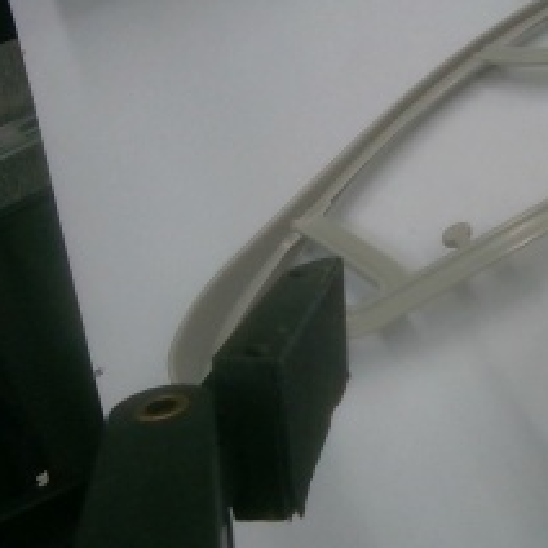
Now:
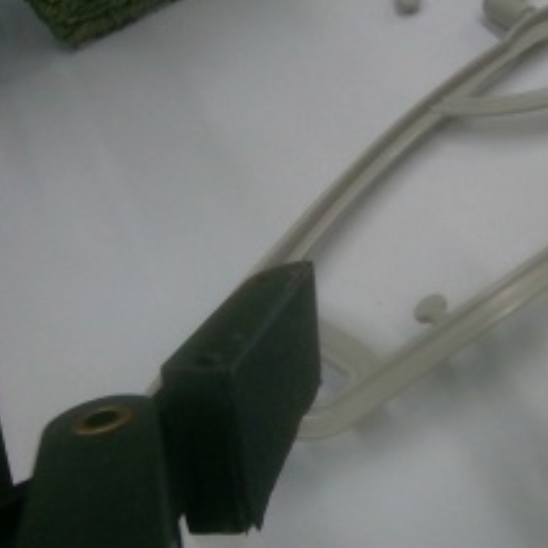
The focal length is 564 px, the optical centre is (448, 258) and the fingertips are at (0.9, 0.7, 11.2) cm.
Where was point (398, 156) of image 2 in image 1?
[439, 99]
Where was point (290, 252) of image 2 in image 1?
[334, 179]
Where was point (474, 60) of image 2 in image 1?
[517, 11]
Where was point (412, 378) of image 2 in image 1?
[433, 294]
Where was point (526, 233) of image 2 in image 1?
out of view
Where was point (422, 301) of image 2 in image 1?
[450, 228]
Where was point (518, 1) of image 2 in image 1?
out of view
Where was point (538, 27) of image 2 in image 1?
out of view
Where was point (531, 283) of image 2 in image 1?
[546, 220]
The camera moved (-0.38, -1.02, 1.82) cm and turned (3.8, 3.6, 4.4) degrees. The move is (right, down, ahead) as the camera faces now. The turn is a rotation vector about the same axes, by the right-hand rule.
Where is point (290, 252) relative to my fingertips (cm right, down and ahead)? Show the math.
Match in image 1: (334, 179)
Lens distortion: small
Corrected for the turn = (334, 179) rotated by (-3.8, -3.6, -4.4) degrees = (293, 226)
Shift in y = 226 - 252 = -26 px
Pixels from centre = 226 - 258 = -32 px
Depth = (focal length · move down - pixels from centre · move ahead) / shift = (564 · (-1.02) - (-32) · 1.82) / (-26) = (-575.28 - (-58.24)) / (-26) = -517.04 / (-26) = 19.9 cm
Right of the camera = (x - centre x) · depth / focal length = (290 - 448) · 19.9 / 564 = -5.6 cm
Down from the camera = (y - centre y) · depth / focal length = (252 - 258) · 19.9 / 564 = -0.2 cm
From the fingertips = (right, down, depth) - fingertips = (-5.6, -0.2, 19.9) - (0.9, 0.7, 11.2) = (-6.5, -0.9, 8.7) cm
Is that point where the fingertips would close? no
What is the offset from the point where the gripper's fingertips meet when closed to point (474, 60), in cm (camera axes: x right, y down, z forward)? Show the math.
Match in image 1: (517, 11)
Lens distortion: small
Corrected for the turn = (517, 11) rotated by (-3.8, -3.6, -4.4) degrees = (463, 52)
Shift in x = 463 - 474 = -11 px
Pixels from centre = 463 - 448 = 15 px
Depth = (focal length · move right - pixels from centre · move ahead) / shift = (564 · (-0.38) - 15 · 1.82) / (-11) = (-214.32 - 27.3) / (-11) = -241.62 / (-11) = 22.0 cm
Right of the camera = (x - centre x) · depth / focal length = (474 - 448) · 22.0 / 564 = 1.0 cm
Down from the camera = (y - centre y) · depth / focal length = (60 - 258) · 22.0 / 564 = -7.7 cm
From the fingertips = (right, down, depth) - fingertips = (1.0, -7.7, 22.0) - (0.9, 0.7, 11.2) = (0.1, -8.4, 10.8) cm
Is that point where the fingertips would close? no
